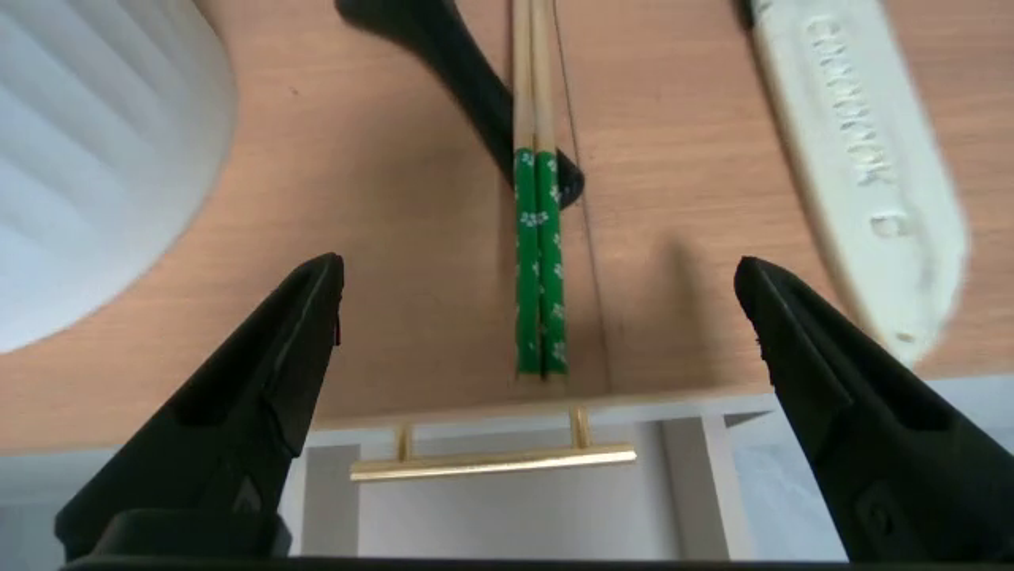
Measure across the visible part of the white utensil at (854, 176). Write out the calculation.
True size ≈ 4.5 cm
Edges: (801, 195), (937, 147)
Size in the image = √((937 − 801)² + (195 − 147)²) = 144 px
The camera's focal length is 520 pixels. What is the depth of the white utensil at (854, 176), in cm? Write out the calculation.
Distance from the camera = focal length × true size ÷ size in the image = 520 × 4.5 ÷ 144 = 16.2 cm
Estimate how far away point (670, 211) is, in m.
0.175
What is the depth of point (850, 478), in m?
0.083
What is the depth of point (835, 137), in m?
0.171
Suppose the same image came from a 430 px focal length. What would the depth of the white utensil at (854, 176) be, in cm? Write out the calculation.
Distance from the camera = focal length × true size ÷ size in the image = 430 × 4.5 ÷ 144 = 13.4 cm
